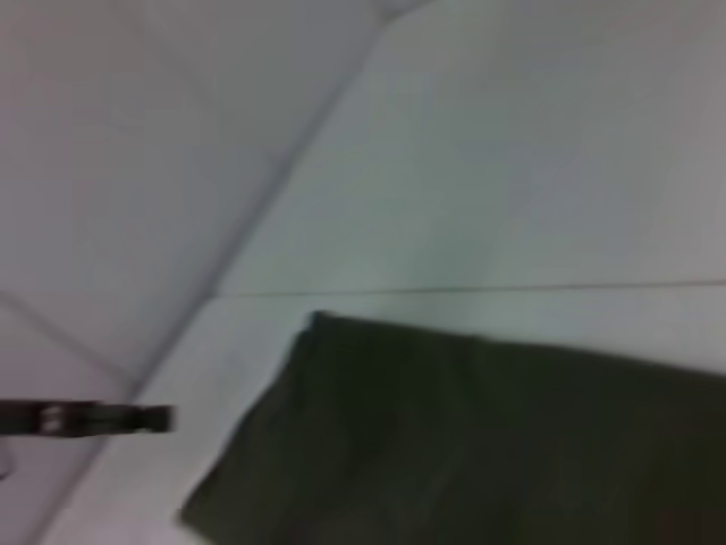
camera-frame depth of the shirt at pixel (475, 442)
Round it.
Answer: Estimated at 48 cm.
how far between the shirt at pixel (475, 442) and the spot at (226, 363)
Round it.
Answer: About 43 cm.
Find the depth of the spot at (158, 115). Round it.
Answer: It's about 95 cm away.
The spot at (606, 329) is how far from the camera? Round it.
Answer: About 47 cm.
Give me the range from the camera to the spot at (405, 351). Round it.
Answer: It's roughly 59 cm from the lens.
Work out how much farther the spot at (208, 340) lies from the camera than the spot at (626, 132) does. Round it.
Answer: The spot at (208, 340) is 32 cm farther back.
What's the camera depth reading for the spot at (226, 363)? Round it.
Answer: Estimated at 83 cm.
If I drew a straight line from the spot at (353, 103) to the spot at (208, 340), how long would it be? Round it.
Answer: About 46 cm apart.
